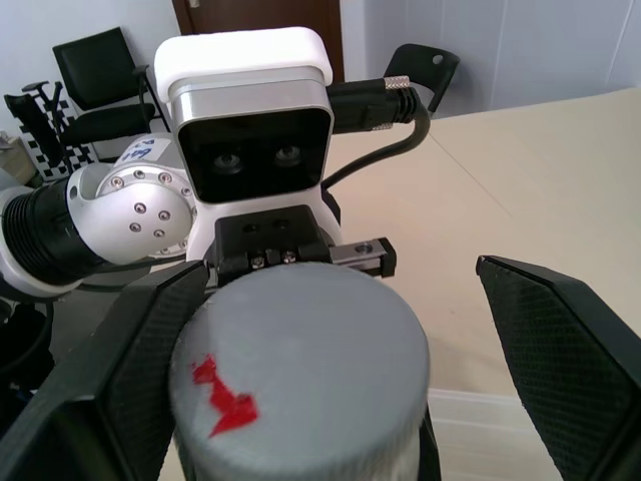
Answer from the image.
Question: How far away does the surface at column 405, row 440 sit from the point where this was shot, in cm?
Answer: 6.4cm.

Question: How far does the camera sit from the surface at column 242, row 69, in cm?
Answer: 10.5cm.

Question: Tell me how far into the scene the surface at column 153, row 155 sits, measured from the camera. (in cm)
Answer: 20.8cm.

Question: Q: distance between the surface at column 122, row 379 and the surface at column 405, row 440, in cm?
Answer: 4.5cm.

Question: Compare the depth of the surface at column 122, row 379 and the surface at column 336, row 241. Which is farther?
Answer: The surface at column 336, row 241.

Question: Could you estimate how far the surface at column 149, row 307 is from the camera, in cm?
Answer: 6.6cm.

Question: Check whether the distance from the camera to the surface at column 337, row 274 exceeds 6cm.
Answer: Yes.

